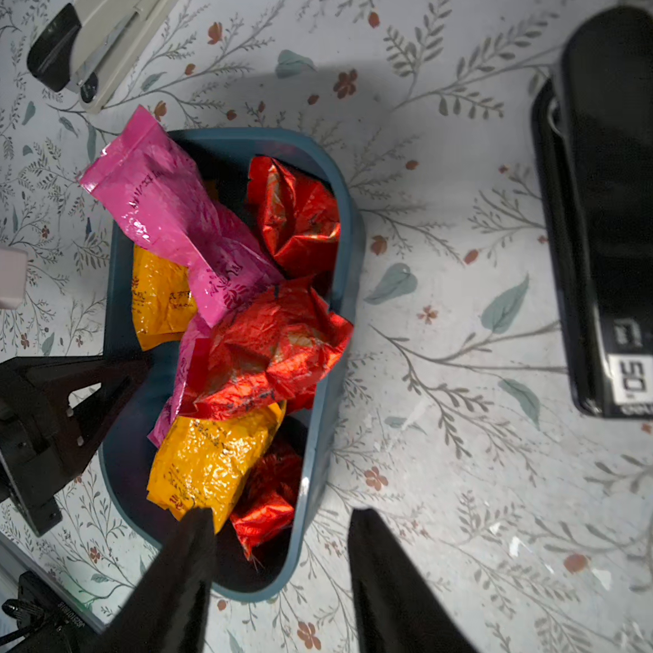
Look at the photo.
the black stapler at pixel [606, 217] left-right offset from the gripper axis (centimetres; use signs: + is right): 12.2
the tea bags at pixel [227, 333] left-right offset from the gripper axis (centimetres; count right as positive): -3.1
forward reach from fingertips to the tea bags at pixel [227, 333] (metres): 0.110
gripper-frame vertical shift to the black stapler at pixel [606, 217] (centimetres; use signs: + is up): 5.4
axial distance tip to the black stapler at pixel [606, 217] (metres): 0.082
